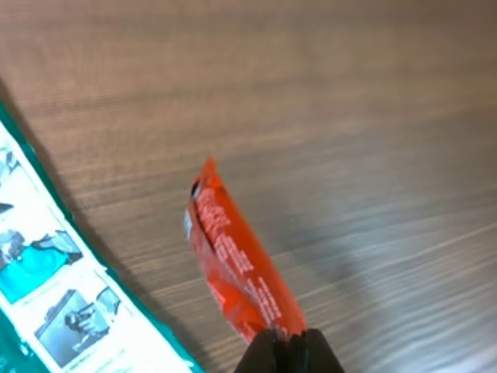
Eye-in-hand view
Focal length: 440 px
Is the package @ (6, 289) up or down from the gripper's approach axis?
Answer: down
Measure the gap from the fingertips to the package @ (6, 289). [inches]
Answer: 8.9 inches
